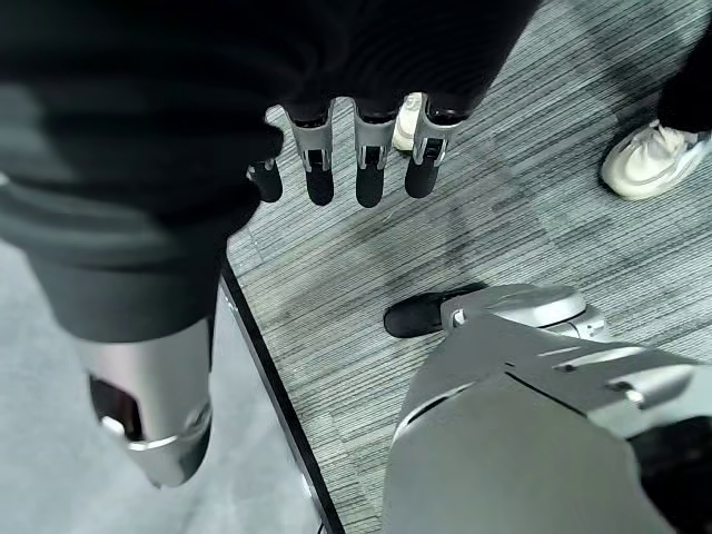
Could you check which is nearer to the camera, the spot at (691,278) or the spot at (325,149)? Answer in a sentence. The spot at (325,149) is nearer.
What's the depth to the spot at (110,385) (mm)? A rough figure will do. Answer in a sentence. It's about 69mm away.
Seen from the camera, which is farther off, the spot at (454,185) or the spot at (75,373)? Answer in a sentence. The spot at (454,185) sits farther back.
Camera distance of the spot at (225,437) (mm)? A rough figure will do. Answer in a sentence. The spot at (225,437) sits about 495mm away.
In this photo, does the spot at (673,293) lie less than 450mm from the point the shot was taken from? True or false? false
